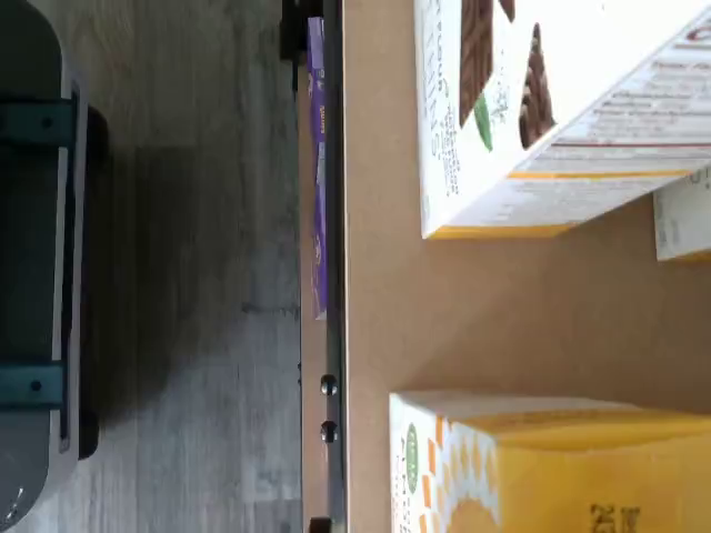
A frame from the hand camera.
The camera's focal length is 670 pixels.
the spot at pixel (691, 500) depth estimate:
12 centimeters.
3D dist the spot at pixel (131, 396) to the spot at pixel (691, 500):
92 centimeters.
the spot at pixel (423, 128) z-depth:
25 centimeters.
the spot at pixel (178, 174) distance from lens:
99 centimeters.
sensor-to-spot at pixel (578, 275) distance:
27 centimeters.
depth reading for the spot at pixel (422, 332):
26 centimeters.
